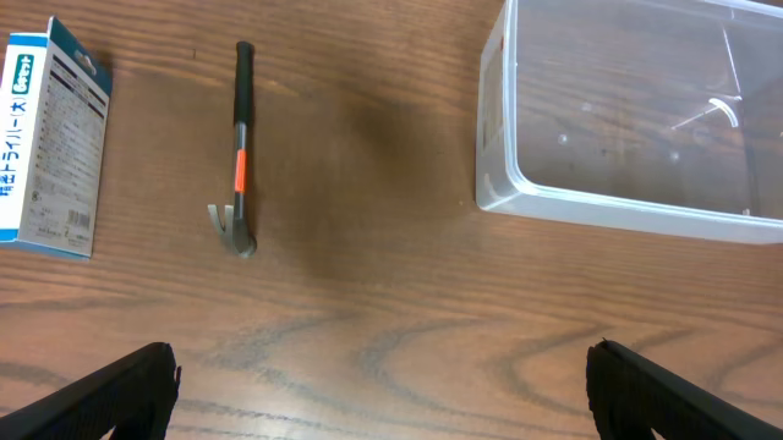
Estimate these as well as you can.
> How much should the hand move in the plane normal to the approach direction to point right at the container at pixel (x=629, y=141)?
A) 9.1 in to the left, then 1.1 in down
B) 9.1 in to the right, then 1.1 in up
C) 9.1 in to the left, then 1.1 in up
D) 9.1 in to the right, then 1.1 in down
D
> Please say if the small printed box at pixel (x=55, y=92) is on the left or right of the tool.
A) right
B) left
B
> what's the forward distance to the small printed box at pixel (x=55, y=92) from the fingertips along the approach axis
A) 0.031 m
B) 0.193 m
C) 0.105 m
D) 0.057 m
B
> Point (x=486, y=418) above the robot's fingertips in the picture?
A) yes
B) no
B
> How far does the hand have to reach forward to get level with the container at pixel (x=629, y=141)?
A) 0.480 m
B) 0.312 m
B
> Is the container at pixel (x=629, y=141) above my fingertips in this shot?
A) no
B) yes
B
